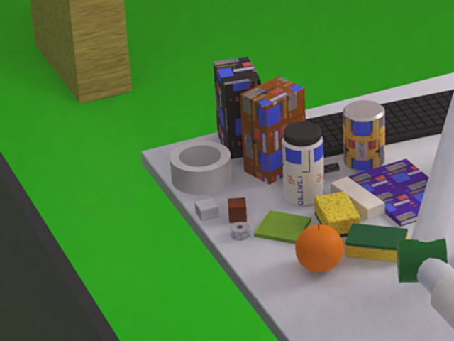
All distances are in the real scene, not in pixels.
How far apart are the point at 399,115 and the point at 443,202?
0.644m

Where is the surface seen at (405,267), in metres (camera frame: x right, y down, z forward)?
(0.263, 0.143, 2.470)

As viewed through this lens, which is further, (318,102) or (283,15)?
(283,15)

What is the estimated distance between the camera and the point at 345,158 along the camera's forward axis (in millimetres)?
3006

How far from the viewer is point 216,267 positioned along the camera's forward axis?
4.433 metres

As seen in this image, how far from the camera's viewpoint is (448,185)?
2.517 meters

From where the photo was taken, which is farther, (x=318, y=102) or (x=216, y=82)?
(x=318, y=102)

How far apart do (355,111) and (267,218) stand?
264 mm

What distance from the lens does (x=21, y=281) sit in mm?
2578

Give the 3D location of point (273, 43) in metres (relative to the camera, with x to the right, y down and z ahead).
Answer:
(0.154, -0.420, 5.548)

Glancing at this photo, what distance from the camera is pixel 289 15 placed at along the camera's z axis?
572.3 cm

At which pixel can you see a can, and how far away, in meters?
(364,135), 2.953 meters

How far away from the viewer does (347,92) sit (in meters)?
5.230

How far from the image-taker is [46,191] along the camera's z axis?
4809mm

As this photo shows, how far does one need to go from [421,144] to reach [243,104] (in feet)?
1.176

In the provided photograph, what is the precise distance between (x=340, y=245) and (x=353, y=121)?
32.1 cm

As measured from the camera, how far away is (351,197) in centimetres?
288.1

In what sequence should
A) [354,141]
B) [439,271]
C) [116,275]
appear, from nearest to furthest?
[439,271]
[354,141]
[116,275]
